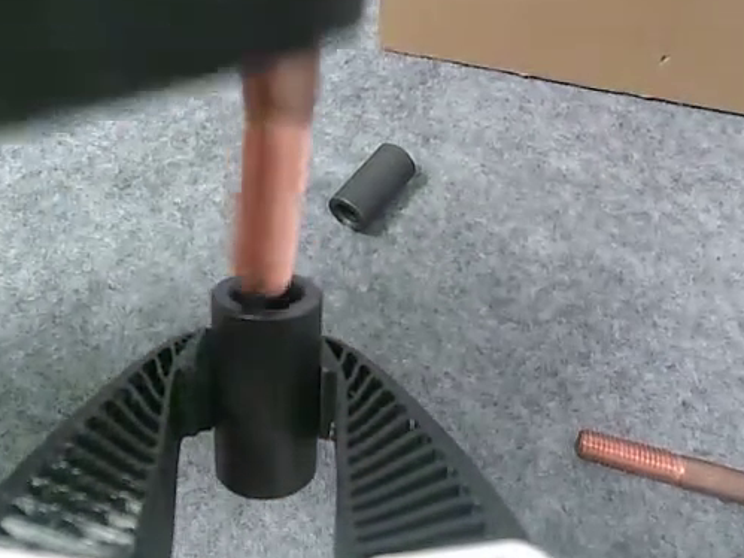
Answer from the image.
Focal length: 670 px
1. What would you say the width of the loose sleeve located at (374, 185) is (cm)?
I'd estimate 1.9 centimetres.
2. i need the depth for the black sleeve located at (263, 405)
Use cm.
Looks like 11.0 centimetres.
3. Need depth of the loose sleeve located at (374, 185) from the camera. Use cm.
It's 25.5 centimetres away.
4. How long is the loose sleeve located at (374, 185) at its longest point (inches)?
Around 1.5 inches long.
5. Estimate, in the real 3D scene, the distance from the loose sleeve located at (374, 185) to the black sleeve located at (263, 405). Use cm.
That's roughly 15.6 centimetres.
